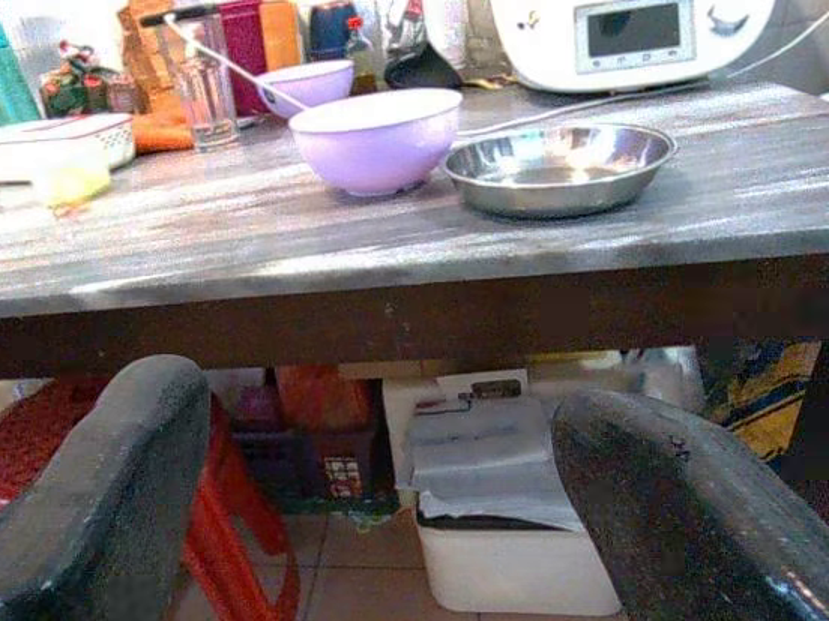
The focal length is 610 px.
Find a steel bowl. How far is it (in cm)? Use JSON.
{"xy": [574, 153], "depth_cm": 47.8}
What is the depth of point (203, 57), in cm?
73.5
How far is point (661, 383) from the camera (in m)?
0.93
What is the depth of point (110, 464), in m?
0.07
